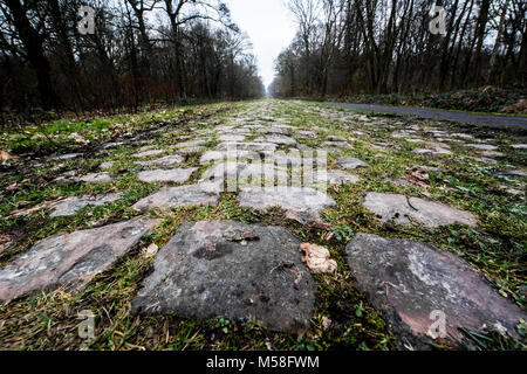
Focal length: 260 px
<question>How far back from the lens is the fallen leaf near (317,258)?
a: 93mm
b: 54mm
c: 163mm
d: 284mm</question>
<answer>d</answer>
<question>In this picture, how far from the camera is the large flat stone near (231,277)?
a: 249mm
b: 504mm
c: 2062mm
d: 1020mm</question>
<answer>a</answer>
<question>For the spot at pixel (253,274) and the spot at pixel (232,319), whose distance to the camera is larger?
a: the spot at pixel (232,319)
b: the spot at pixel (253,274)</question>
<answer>b</answer>
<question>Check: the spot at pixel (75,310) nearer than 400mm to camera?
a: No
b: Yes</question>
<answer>b</answer>
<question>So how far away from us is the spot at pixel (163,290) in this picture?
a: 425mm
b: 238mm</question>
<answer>b</answer>
